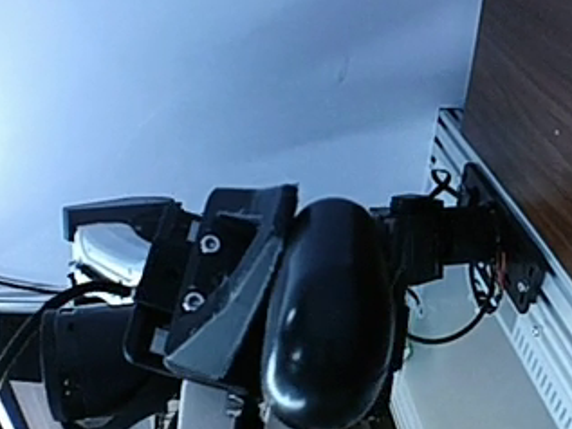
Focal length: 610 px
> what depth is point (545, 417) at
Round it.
Its depth is about 21in.
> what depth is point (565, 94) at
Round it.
Its depth is about 19in.
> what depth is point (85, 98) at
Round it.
Its depth is about 28in.
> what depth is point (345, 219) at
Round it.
Its depth is about 6in.
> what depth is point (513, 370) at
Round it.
Its depth is about 24in.
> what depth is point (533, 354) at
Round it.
Its depth is about 22in.
